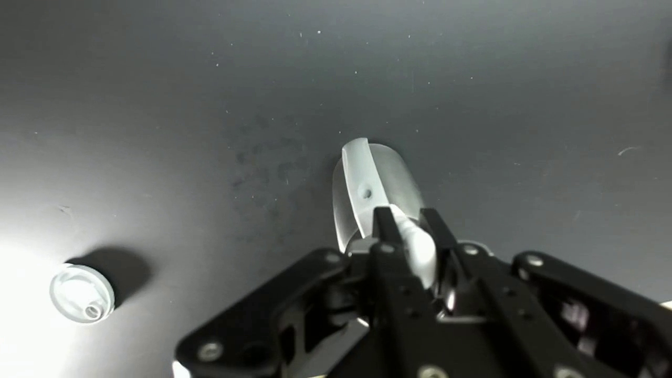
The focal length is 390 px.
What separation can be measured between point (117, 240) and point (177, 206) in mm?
99

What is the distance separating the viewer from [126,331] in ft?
1.859

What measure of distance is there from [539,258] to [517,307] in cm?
3.6

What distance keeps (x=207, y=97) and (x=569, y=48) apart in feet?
1.378

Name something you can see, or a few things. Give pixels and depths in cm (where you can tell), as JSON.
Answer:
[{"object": "jar", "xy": [369, 179]}, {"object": "round lid", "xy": [82, 293], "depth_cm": 52.5}]

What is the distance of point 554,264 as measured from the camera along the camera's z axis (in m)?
0.119

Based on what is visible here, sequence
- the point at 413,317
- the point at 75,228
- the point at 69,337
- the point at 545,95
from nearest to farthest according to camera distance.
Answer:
1. the point at 413,317
2. the point at 545,95
3. the point at 75,228
4. the point at 69,337

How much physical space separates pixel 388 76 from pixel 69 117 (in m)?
0.378

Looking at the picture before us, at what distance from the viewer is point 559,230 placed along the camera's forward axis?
1.718ft

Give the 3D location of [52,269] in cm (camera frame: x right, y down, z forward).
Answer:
(-39.0, 10.7, 52.6)

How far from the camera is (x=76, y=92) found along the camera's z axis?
1.454 ft

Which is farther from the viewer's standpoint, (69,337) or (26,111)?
(69,337)

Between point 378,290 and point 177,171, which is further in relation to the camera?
point 177,171

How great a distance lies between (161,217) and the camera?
50.2 cm

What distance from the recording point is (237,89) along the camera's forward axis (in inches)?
17.58

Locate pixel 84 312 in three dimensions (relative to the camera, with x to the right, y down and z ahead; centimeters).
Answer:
(-35.1, 16.8, 53.3)

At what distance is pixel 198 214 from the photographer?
50.3 cm

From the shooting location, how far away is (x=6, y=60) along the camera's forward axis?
42.9cm
